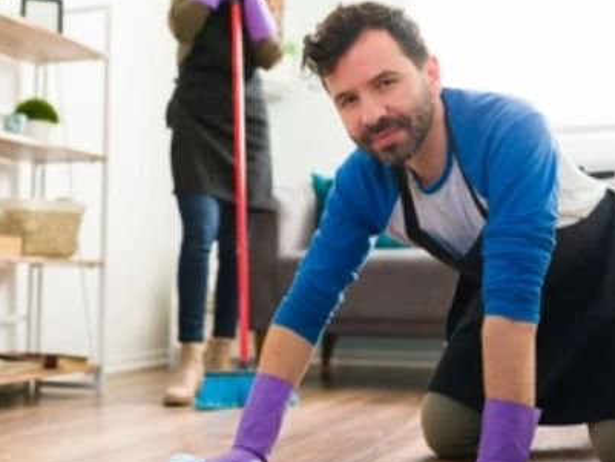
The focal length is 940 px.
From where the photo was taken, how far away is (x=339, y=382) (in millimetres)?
2851

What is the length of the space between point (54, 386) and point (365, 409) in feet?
3.07

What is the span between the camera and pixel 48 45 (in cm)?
242

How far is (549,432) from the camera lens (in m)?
1.91

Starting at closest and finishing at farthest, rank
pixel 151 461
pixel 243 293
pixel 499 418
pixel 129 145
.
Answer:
1. pixel 499 418
2. pixel 151 461
3. pixel 243 293
4. pixel 129 145

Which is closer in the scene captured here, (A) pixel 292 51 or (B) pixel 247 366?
(B) pixel 247 366

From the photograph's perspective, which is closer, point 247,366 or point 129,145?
point 247,366

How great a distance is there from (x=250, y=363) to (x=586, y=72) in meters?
1.56

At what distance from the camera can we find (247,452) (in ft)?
4.20

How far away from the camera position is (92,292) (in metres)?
3.03

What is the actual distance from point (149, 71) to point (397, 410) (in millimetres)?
1751

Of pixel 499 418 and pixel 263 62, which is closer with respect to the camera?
pixel 499 418

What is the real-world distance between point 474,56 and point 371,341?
1.10 meters

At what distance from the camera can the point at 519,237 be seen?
1.15 meters

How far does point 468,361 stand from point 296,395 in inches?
35.6

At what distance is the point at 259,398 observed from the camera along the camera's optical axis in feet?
4.18

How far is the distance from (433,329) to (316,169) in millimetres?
1097

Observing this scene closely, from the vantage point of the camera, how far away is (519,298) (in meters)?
1.14

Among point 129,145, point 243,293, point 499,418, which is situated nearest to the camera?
point 499,418

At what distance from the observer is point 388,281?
2.63m

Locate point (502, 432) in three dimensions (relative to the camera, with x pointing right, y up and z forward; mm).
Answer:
(232, -240, 1138)

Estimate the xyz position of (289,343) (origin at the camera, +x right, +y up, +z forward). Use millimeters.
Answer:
(-25, -151, 1279)

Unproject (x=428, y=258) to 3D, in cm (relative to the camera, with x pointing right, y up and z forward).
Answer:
(33, -8, 259)
